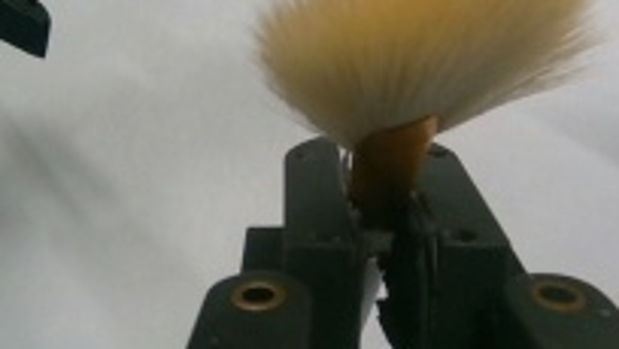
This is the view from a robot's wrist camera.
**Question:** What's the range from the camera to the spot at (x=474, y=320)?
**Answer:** 77 mm

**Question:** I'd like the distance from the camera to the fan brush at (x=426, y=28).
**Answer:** 76 mm

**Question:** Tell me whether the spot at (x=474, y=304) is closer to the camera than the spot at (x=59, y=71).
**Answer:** Yes

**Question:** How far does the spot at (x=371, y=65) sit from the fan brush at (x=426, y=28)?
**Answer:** 8 mm

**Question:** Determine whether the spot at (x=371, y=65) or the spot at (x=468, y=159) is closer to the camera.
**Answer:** The spot at (x=371, y=65)

